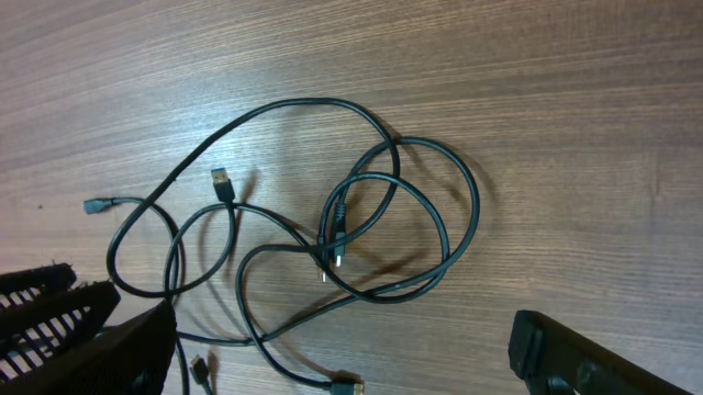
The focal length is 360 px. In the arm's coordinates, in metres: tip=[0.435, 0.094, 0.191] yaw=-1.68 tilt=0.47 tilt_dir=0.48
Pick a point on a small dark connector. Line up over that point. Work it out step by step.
Small dark connector: pixel (221, 180)
Going straight down, the gripper lands at: (416, 230)
Gap right in the picture ≈ -0.184 m
Gap up in the picture ≈ 0.040 m
Picture right, in the arm's axes = (cos(yaw), sin(yaw)) = (cos(-1.68), sin(-1.68)) = (-0.109, -0.994)
Picture up, in the arm's axes = (-sin(yaw), cos(yaw)) = (0.994, -0.109)
Move = gap right * picture right + gap up * picture up = -0.184 * (-0.109, -0.994) + 0.040 * (0.994, -0.109) = (0.060, 0.179) m
New position = tip + move = (0.435, 0.094) + (0.060, 0.179) = (0.495, 0.273) m
Distance to move = sqrt(0.060^2 + 0.179^2) = 0.189 m
Lined up already (within 0.02 m)? 0.189 >= 0.02, so no
